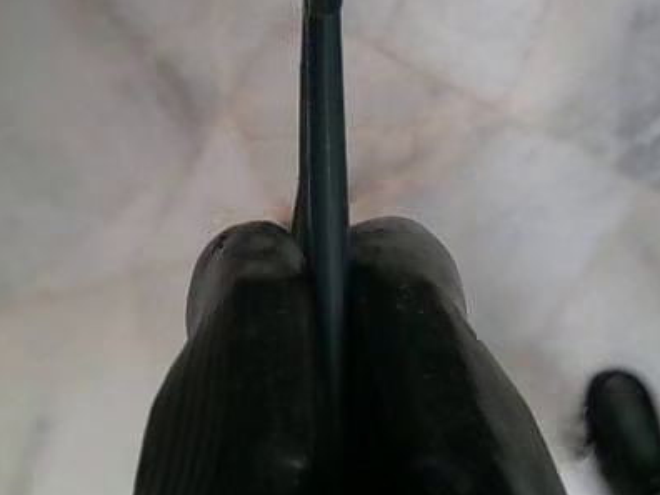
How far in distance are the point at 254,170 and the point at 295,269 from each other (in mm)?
629

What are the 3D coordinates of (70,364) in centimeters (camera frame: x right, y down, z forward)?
(-26.2, 11.8, 66.9)

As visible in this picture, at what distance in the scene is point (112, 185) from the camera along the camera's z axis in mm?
693

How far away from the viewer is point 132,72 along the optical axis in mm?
714

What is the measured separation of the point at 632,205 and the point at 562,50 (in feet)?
0.584

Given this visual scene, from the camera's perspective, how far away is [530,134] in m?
0.717

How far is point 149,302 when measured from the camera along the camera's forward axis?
67.8 centimetres

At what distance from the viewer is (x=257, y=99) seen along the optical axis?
0.705 metres

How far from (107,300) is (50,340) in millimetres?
70

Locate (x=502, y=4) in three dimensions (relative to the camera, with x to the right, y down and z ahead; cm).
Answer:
(18.6, -26.4, 73.1)

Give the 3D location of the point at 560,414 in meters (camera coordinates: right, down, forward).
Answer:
(0.223, 0.161, 0.687)

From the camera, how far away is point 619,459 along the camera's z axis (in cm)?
65.0

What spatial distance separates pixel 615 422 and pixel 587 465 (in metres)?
0.056

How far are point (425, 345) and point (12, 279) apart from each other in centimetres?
70.5

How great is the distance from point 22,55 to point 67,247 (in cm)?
24.9

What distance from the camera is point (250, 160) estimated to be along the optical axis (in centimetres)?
69.7

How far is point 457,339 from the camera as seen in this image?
6.6 cm

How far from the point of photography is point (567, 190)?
713 mm
